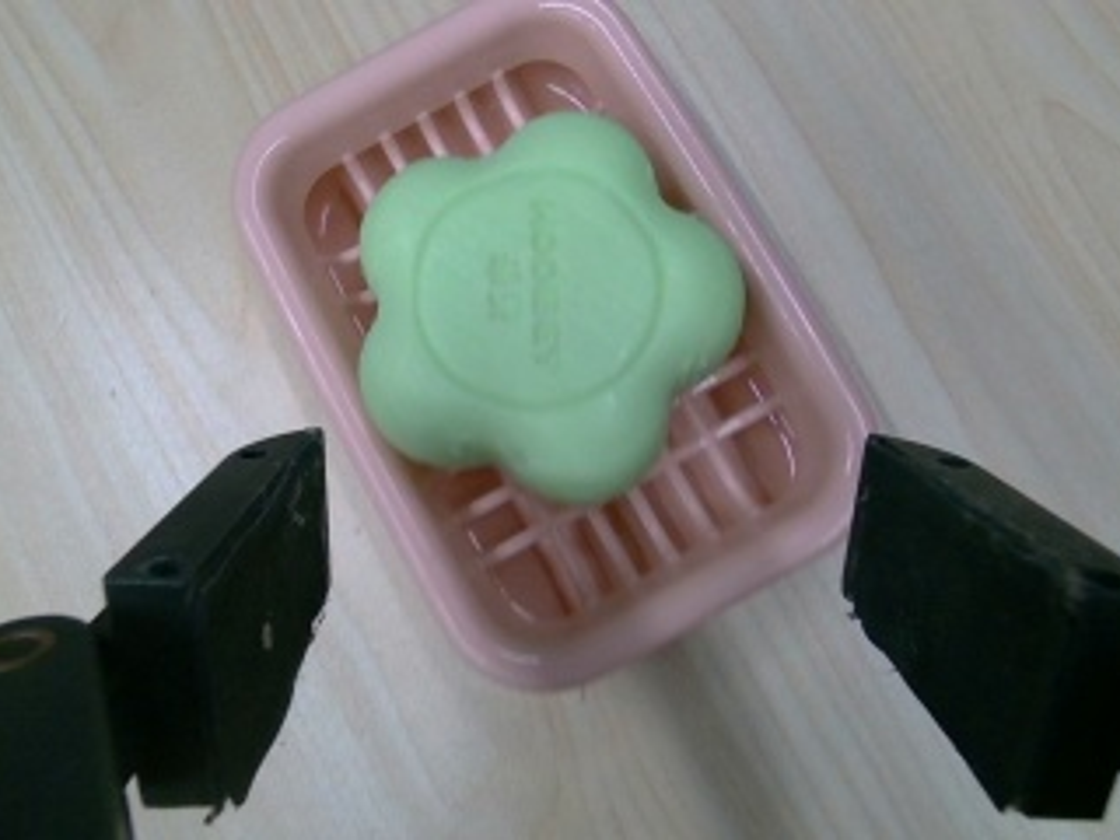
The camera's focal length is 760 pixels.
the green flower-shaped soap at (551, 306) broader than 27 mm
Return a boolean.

True

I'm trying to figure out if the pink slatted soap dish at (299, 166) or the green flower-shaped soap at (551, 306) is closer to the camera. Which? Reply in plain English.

In this photo, of the pink slatted soap dish at (299, 166) and the green flower-shaped soap at (551, 306), the one closer to the camera is the green flower-shaped soap.

